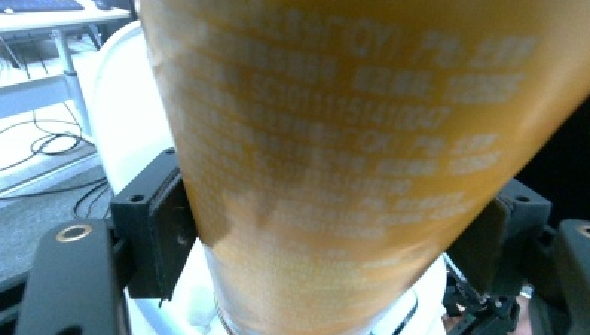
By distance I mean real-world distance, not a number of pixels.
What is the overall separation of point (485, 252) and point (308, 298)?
4.7 cm

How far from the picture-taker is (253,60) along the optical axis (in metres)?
0.043

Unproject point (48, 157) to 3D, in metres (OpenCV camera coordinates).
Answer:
(-1.290, -0.055, 1.665)

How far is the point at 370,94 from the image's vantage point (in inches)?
1.65

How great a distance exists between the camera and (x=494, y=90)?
0.042 m

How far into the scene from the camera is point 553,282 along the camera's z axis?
7.0 centimetres

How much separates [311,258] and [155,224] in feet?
0.120

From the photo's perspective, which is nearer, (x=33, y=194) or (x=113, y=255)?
(x=113, y=255)

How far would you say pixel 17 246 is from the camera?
1197 millimetres

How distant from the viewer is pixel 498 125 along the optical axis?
0.152 ft

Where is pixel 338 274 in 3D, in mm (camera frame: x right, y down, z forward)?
(9, 23, 69)

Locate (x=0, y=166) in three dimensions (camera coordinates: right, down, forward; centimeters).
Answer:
(-145.2, -0.7, 156.9)

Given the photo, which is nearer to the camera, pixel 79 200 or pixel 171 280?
pixel 171 280

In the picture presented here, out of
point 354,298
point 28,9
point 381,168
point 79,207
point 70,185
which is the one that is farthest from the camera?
point 70,185

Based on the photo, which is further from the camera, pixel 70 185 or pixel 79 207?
pixel 70 185

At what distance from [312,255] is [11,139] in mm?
2325

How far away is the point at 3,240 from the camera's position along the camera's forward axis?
3.978 ft

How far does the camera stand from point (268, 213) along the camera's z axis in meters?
0.060

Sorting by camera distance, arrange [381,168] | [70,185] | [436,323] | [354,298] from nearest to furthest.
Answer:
[381,168] < [354,298] < [436,323] < [70,185]

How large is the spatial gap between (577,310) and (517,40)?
0.051 m

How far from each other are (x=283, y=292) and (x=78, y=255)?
44mm

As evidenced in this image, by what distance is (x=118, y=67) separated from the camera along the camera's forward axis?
15.7cm
